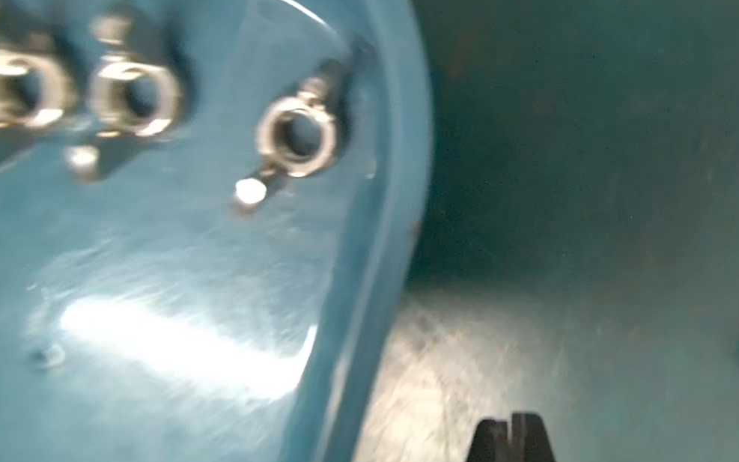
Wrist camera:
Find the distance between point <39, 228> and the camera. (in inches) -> About 6.0 inches
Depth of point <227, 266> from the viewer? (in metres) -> About 0.149 metres
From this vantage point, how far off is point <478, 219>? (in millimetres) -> About 142 millimetres
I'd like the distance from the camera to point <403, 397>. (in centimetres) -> About 15.4 centimetres
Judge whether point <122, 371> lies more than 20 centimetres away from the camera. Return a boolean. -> False
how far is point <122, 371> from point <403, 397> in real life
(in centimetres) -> About 7.6 centimetres
